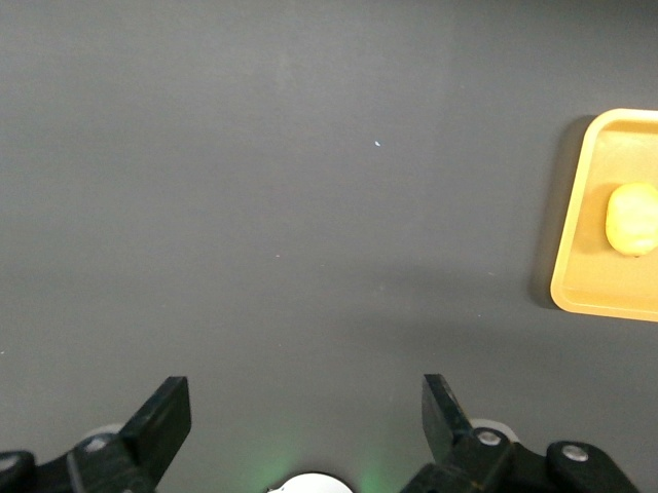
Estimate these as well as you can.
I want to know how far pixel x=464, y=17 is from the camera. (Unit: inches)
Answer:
19.5 inches
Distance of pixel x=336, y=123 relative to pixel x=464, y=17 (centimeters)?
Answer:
20.4 centimeters
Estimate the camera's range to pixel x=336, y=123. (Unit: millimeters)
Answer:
541 millimeters
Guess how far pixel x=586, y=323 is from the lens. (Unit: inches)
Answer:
22.4 inches
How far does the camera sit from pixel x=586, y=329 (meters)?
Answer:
0.572 meters
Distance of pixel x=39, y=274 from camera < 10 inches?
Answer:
no
